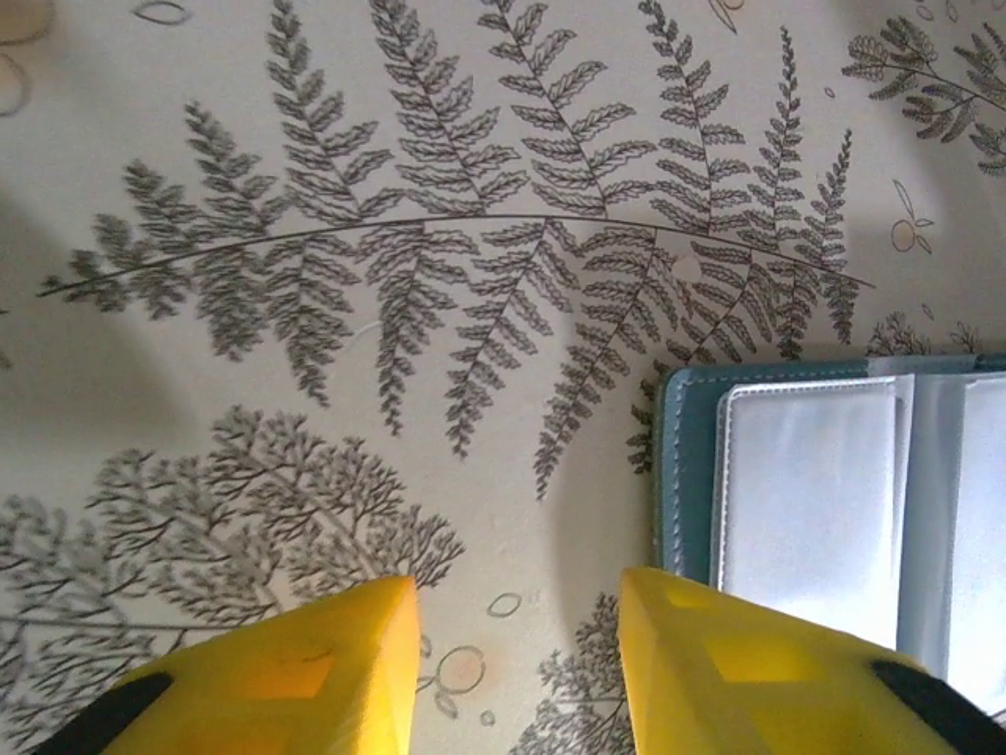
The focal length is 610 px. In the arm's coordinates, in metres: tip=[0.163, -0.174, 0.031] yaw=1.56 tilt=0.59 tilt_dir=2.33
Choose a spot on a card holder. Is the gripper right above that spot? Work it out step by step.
Card holder: at (818, 488)
Where the gripper would land: (474, 564)
Error right in the image ≈ 0.074 m
Error up in the image ≈ 0.008 m
Image right, in the arm's axes = (cos(yaw), sin(yaw)) = (cos(1.56), sin(1.56)) = (0.011, 1.000)
Image up, in the arm's axes = (-sin(yaw), cos(yaw)) = (-1.000, 0.011)
Move = error right × image right + error up × image up = 0.074 × (0.011, 1.000) + 0.008 × (-1.000, 0.011) = (-0.007, 0.074) m
Goal = tip + move = (0.163, -0.174) + (-0.007, 0.074) = (0.156, -0.100) m
Distance to move = √((-0.007)² + 0.074²) = 0.074 m
Lined up (within 0.02 m)? 0.074 ≥ 0.02, so no
